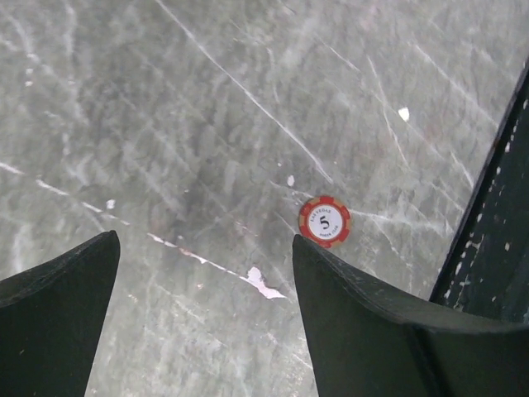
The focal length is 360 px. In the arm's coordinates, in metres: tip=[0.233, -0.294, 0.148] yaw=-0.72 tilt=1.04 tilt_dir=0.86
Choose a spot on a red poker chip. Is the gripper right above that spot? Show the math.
Red poker chip: pixel (326, 217)
Going straight down, the gripper lands at: (213, 248)
Error right in the picture ≈ 0.087 m
Error up in the picture ≈ 0.024 m
Picture right, in the arm's axes = (cos(yaw), sin(yaw)) = (cos(-0.72), sin(-0.72)) = (0.752, -0.659)
Picture up, in the arm's axes = (-sin(yaw), cos(yaw)) = (0.659, 0.752)
Move = error right × picture right + error up × picture up = 0.087 × (0.752, -0.659) + 0.024 × (0.659, 0.752) = (0.081, -0.039) m
New position = tip + move = (0.233, -0.294) + (0.081, -0.039) = (0.314, -0.333) m
Length of the move = √(0.081² + (-0.039)²) = 0.090 m
Lined up (within 0.02 m)? 0.090 ≥ 0.02, so no
